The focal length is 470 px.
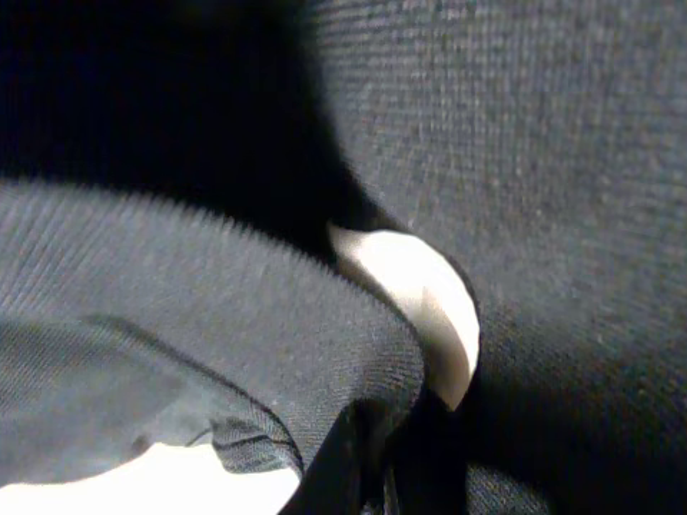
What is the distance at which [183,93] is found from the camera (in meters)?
0.101

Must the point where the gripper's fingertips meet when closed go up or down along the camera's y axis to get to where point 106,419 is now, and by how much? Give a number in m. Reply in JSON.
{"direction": "down", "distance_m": 0.020}

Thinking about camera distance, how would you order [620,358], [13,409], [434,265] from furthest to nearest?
[13,409], [434,265], [620,358]

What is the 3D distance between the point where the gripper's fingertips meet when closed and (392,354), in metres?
0.015

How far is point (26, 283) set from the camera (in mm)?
109

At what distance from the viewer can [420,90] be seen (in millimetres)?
72

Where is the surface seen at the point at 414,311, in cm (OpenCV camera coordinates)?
(1.4, 1.1, 9.2)

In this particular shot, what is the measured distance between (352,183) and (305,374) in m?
0.050

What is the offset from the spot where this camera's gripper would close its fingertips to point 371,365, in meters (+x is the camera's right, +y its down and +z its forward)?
(-0.001, -0.011, 0.005)

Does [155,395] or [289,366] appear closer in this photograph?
[289,366]

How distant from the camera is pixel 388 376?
9.7cm

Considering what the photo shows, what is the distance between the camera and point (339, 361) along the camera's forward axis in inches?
4.19

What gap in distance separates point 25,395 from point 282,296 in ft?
0.318

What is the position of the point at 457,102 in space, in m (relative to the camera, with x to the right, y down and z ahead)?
(0.017, -0.023, 0.068)

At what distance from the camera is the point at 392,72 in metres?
0.073

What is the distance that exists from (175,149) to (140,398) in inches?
3.58

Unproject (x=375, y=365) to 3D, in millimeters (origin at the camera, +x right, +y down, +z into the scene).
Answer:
(7, 23, 99)

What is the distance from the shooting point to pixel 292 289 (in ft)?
0.335

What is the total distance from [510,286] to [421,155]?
0.027m

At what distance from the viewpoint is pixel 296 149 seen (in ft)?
0.320

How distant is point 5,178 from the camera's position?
92mm

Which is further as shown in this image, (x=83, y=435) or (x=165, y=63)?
(x=83, y=435)

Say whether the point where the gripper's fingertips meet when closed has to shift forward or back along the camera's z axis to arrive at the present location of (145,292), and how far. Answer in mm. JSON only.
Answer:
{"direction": "forward", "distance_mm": 19}

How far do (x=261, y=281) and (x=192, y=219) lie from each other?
19mm

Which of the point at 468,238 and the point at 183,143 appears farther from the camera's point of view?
the point at 183,143

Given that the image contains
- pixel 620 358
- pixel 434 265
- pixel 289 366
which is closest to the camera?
pixel 620 358
